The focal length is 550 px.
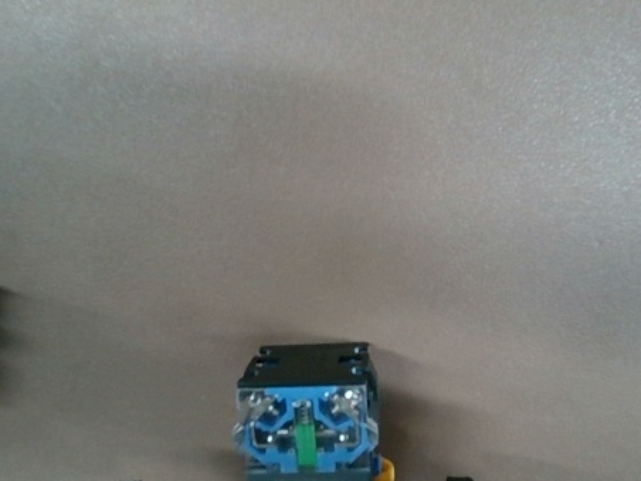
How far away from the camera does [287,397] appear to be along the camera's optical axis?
0.135 metres

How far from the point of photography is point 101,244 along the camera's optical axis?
0.513 ft

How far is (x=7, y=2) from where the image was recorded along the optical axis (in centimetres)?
14.5

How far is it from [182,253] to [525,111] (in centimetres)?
9.8

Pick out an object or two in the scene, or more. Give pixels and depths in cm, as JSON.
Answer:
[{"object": "yellow-capped button", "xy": [308, 430], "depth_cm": 13.5}]

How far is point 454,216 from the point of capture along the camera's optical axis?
5.74 inches

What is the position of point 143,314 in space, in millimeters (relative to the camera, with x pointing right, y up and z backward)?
(-51, -22, -160)

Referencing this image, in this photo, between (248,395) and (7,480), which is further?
(7,480)

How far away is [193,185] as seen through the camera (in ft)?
0.494

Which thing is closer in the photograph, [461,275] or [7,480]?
[461,275]

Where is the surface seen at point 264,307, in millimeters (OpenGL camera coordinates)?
(-16, -19, -156)

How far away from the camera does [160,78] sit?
146 millimetres

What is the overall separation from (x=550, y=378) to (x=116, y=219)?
0.427 ft

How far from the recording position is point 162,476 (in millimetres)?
170

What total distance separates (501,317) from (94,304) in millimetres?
117

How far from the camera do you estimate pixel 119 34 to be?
14.4cm

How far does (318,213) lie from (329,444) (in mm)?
60
